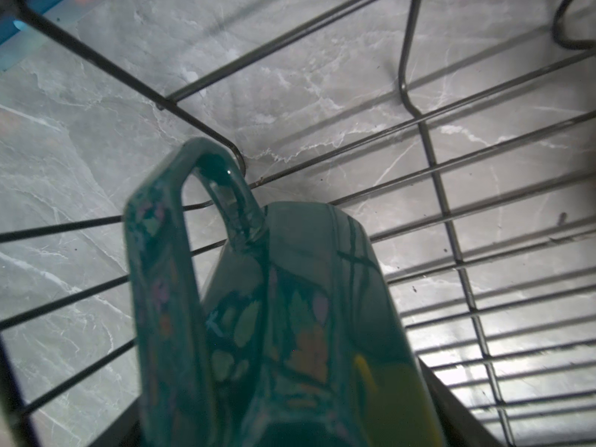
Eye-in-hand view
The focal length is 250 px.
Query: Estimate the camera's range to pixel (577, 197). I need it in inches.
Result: 5.4in.
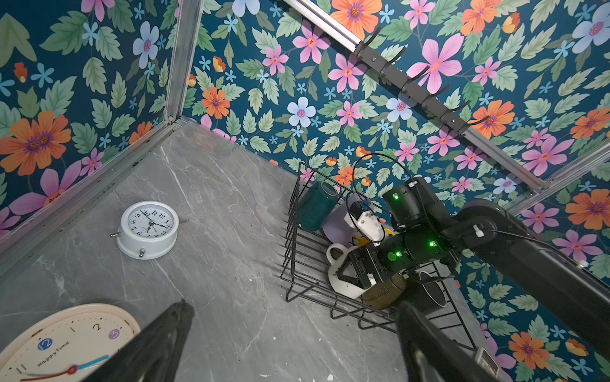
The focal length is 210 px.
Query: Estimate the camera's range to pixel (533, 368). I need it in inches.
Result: 24.4in.
